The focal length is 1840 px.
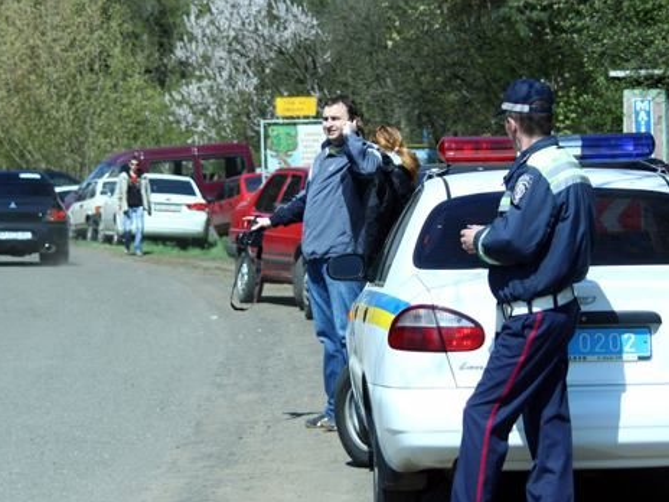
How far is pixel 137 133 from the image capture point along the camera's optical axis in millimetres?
58946

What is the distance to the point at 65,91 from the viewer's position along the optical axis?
194 ft

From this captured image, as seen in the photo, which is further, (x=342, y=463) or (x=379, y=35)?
(x=379, y=35)

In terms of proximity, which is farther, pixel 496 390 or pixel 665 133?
pixel 665 133

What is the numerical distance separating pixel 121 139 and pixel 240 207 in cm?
3547

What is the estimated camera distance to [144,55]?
199 feet

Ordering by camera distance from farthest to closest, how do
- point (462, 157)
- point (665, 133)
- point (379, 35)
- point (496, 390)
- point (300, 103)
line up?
point (379, 35) > point (300, 103) > point (665, 133) > point (462, 157) > point (496, 390)

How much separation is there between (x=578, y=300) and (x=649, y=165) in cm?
160

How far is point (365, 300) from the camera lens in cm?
862

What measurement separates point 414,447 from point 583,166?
1.93 meters

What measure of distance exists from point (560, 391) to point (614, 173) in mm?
1545

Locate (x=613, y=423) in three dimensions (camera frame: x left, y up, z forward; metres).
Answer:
(-1.13, -0.70, 7.41)

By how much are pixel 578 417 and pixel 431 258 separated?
3.22 ft

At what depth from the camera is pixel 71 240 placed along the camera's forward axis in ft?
155

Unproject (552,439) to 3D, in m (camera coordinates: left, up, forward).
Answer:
(-0.86, -0.74, 7.24)

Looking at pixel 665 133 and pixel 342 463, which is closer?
pixel 342 463

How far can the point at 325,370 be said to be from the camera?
11.0 metres

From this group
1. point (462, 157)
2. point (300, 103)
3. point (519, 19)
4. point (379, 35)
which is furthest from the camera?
point (379, 35)

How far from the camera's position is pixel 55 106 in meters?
58.8

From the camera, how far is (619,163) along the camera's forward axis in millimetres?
8847

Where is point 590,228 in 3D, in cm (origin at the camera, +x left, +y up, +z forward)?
(-100, 9, 714)

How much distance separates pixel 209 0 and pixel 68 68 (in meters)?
6.76

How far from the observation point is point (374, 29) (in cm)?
4469
